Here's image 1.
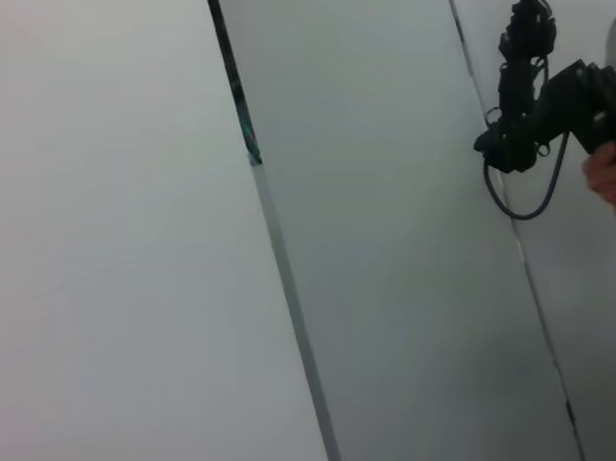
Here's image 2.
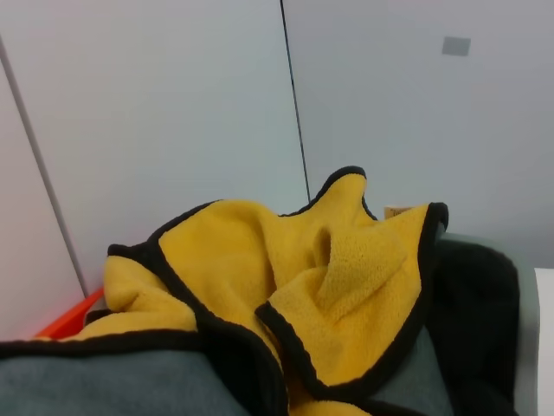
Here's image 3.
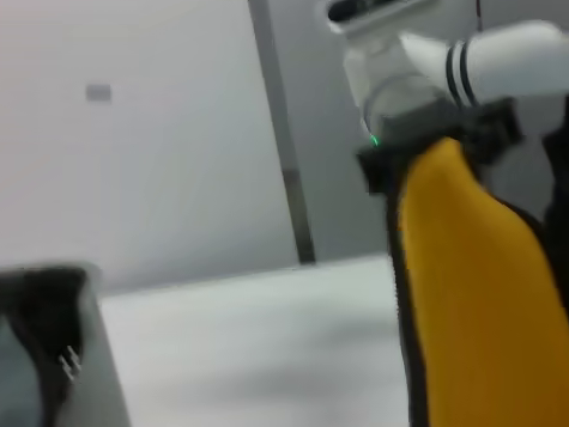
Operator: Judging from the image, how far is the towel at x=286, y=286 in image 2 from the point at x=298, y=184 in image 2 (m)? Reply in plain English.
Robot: Straight-line distance, the towel at x=286, y=286 in image 2 to the point at x=298, y=184 in image 2: 0.40 m.
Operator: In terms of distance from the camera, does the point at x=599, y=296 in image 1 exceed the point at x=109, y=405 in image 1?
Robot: Yes
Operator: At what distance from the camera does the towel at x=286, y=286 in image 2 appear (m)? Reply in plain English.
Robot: Measured from the camera, the towel at x=286, y=286 in image 2 is 0.28 m away.
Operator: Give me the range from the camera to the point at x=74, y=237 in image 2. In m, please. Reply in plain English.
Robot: The distance from the camera to the point at x=74, y=237 in image 2 is 0.36 m.
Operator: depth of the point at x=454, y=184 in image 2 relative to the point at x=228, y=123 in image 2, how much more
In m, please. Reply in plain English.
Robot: The point at x=454, y=184 in image 2 is more remote from the camera than the point at x=228, y=123 in image 2 by 0.13 m.
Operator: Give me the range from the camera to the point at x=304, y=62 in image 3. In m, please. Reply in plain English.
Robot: The distance from the camera to the point at x=304, y=62 in image 3 comes out to 1.32 m.
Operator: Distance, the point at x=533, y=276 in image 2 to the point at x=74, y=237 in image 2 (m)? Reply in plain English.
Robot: The point at x=533, y=276 in image 2 and the point at x=74, y=237 in image 2 are 0.28 m apart.
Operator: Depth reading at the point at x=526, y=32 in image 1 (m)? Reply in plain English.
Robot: The distance between the lens and the point at x=526, y=32 in image 1 is 1.02 m.
